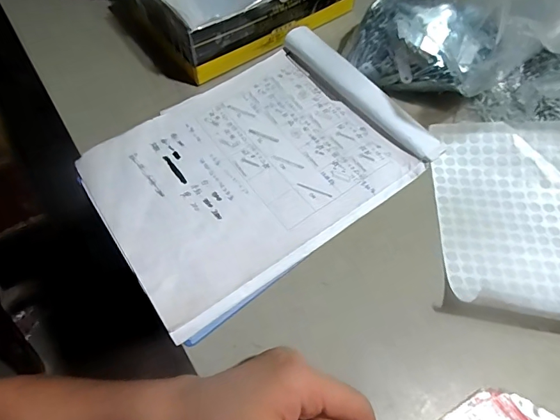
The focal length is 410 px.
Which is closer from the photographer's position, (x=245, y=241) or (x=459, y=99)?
(x=245, y=241)

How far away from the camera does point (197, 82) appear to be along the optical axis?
475mm

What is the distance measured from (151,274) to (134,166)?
0.119 metres

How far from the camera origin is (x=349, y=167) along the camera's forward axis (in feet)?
1.360

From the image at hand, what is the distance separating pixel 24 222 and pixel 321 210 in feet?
1.853

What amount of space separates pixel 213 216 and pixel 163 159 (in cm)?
8.5

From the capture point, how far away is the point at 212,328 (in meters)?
0.343

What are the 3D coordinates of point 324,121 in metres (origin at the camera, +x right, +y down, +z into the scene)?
(0.047, -0.094, 0.437)

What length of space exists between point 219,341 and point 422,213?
0.715ft

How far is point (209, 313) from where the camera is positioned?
34.4cm

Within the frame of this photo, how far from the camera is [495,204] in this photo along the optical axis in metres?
0.415

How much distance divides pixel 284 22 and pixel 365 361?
376 mm

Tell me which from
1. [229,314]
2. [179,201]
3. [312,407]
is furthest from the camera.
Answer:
[179,201]

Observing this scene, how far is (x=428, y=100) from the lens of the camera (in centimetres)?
47.2

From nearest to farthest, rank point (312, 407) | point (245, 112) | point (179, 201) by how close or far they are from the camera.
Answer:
point (312, 407) < point (179, 201) < point (245, 112)

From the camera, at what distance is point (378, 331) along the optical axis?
35.6 centimetres

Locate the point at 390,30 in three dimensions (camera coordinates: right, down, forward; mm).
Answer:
(121, -198, 451)

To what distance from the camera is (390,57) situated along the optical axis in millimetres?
447

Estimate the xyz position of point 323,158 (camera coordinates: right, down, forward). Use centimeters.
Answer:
(4.3, -5.3, 42.1)

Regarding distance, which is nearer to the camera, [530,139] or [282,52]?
[530,139]

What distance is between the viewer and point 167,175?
1.331ft

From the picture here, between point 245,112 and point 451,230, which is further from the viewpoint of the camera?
point 245,112

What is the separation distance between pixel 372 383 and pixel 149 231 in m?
0.226
